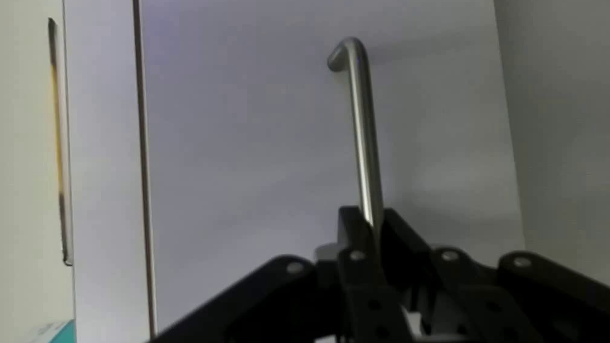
camera to the point at (164, 294) distance pls
I need it in centimetres.
16.3cm
Checking: how far is the point at (355, 316) from my camera right now in centimetres?
9.3cm
How much distance lies between the point at (223, 303) and the point at (164, 294), point to point in centimetres?
7.0cm
Depth of the point at (286, 207) from the viewer in centimetres?
17.4cm
Is it the point at (223, 303) or the point at (494, 245) that's farther from the camera?
the point at (494, 245)
Estimate depth: the point at (351, 163). I need it in centimetres.
18.1cm
